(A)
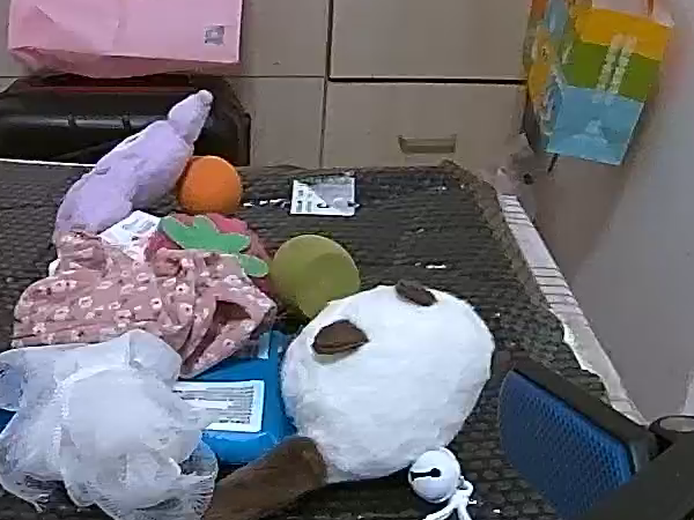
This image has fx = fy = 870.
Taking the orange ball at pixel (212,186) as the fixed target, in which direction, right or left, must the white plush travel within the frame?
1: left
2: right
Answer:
1
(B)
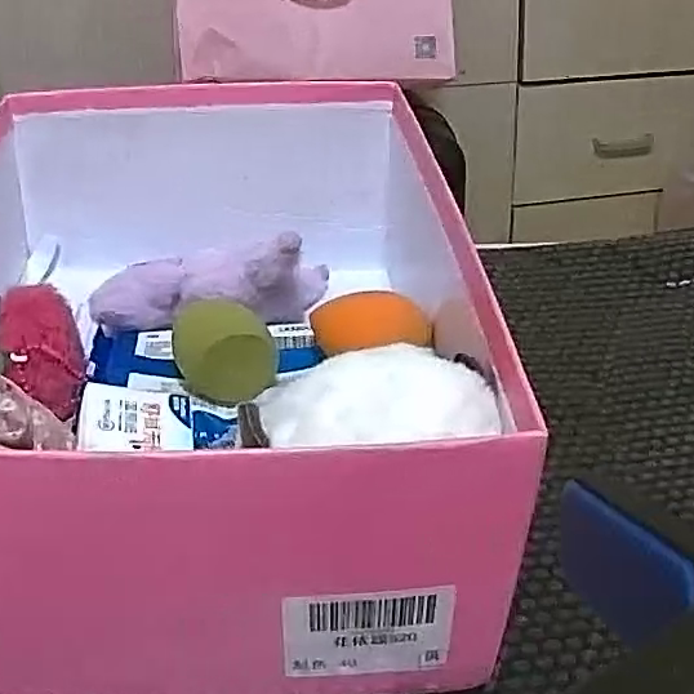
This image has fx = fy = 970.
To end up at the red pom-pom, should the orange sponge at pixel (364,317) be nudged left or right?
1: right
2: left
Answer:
2
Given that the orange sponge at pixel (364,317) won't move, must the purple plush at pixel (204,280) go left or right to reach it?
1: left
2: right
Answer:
2
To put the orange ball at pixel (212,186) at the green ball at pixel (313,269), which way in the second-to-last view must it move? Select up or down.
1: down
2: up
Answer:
1
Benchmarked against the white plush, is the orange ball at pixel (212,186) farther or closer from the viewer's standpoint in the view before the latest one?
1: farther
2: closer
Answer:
1
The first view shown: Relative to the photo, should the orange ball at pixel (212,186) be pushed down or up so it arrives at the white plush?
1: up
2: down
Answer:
2
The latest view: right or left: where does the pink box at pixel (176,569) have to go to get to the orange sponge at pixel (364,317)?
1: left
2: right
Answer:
2
